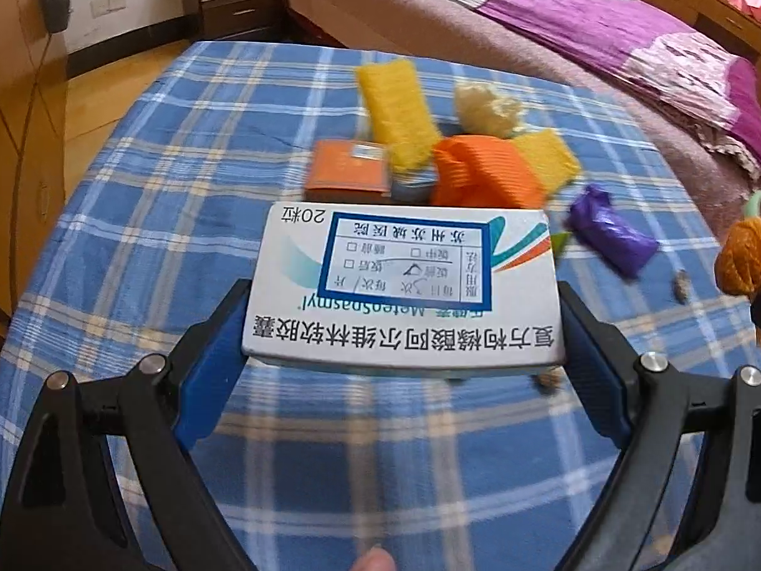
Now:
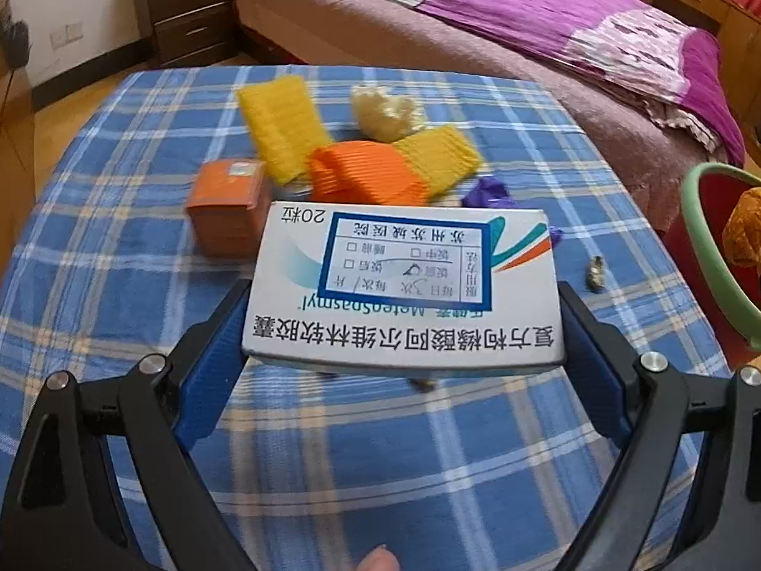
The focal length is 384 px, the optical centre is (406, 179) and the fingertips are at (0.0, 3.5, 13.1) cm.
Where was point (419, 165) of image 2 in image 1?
[531, 167]
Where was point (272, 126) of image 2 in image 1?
[390, 110]
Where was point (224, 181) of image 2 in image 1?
[348, 163]
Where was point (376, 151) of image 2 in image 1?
[501, 148]
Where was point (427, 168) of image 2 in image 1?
[537, 171]
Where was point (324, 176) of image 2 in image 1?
[455, 169]
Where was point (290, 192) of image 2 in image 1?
[403, 182]
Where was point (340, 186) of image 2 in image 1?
[473, 181]
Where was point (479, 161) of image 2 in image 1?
[577, 169]
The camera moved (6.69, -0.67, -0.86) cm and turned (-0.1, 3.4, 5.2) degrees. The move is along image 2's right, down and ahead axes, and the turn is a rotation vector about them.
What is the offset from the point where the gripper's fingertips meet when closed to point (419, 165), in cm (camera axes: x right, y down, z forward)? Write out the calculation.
Same point in image 1: (531, 167)
Lens distortion: small
Corrected for the turn = (531, 167) rotated by (0.1, -3.4, -5.2) degrees = (505, 156)
Parallax in x = 505 − 419 = 86 px
Pixels from centre = 505 − 406 = 99 px
Depth = (focal length × move right − pixels from centre × move ahead) ÷ parallax = (384 × 6.69 − 99 × (-0.86)) ÷ 86 = (2568.96 − (-85.14)) ÷ 86 = 2654.1 ÷ 86 = 30.9 cm
Right of the camera = (x − centre x) × depth ÷ focal length = (419 − 406) × 30.9 ÷ 384 = 1.0 cm
Down from the camera = (y − centre y) × depth ÷ focal length = (165 − 179) × 30.9 ÷ 384 = -1.1 cm
Offset = (right, down, depth) − fingertips = (1.0, -1.1, 30.9) − (0.0, 3.5, 13.1) = (1.0, -4.6, 17.8) cm
Would the fingertips close on that exact spot? no
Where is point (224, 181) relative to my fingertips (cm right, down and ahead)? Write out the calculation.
Same point in image 1: (348, 163)
Lens distortion: too large to triangulate
Depth by eye ≈ 21.6 cm
Right of the camera ≈ -11.1 cm
Down from the camera ≈ 0.1 cm
Offset = (right, down, depth) − fingertips = (-11.1, 0.1, 21.6) − (0.0, 3.5, 13.1) = (-11.1, -3.4, 8.5) cm
Would the fingertips close on that exact spot? no
